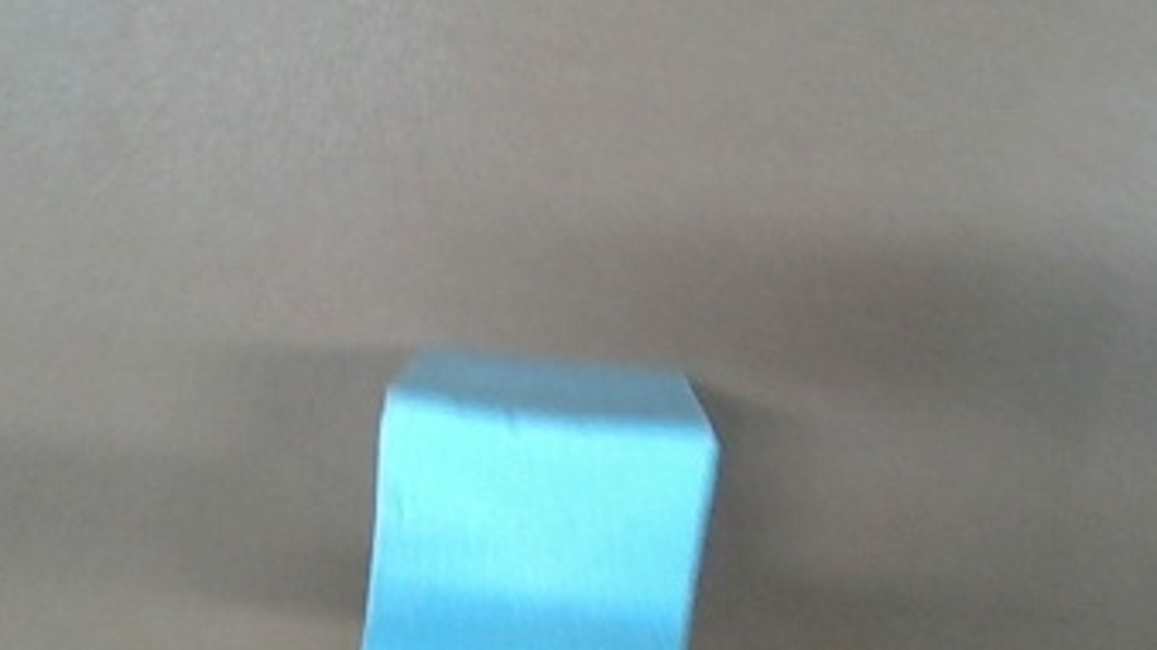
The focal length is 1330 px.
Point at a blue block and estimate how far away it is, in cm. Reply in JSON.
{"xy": [539, 487], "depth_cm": 23.0}
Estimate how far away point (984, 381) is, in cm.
28.5
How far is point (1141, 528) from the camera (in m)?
0.290
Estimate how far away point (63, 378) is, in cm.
28.0
